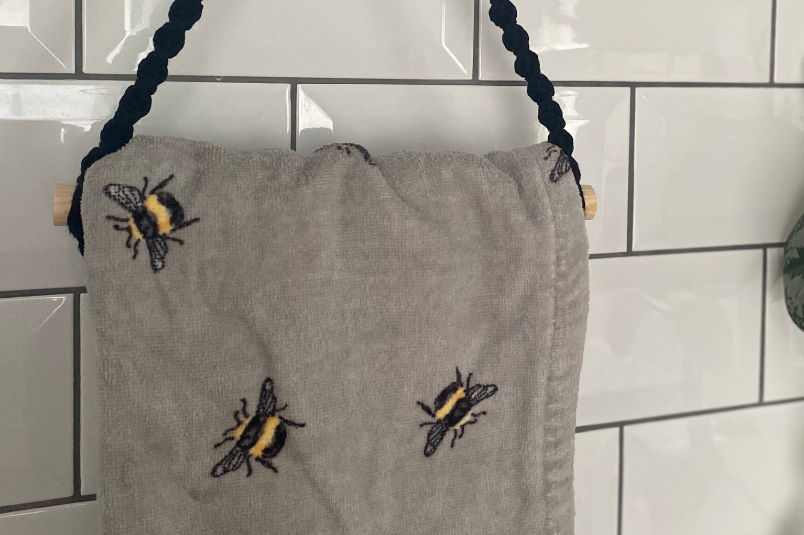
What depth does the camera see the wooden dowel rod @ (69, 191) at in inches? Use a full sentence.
Looking through the camera, the wooden dowel rod @ (69, 191) is about 19.1 in away.

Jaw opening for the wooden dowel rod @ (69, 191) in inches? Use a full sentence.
The physical width of the wooden dowel rod @ (69, 191) comes out to 0.7 in.

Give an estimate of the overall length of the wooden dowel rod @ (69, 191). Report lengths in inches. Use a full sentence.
From one end to the other, the wooden dowel rod @ (69, 191) is roughly 8.7 in.

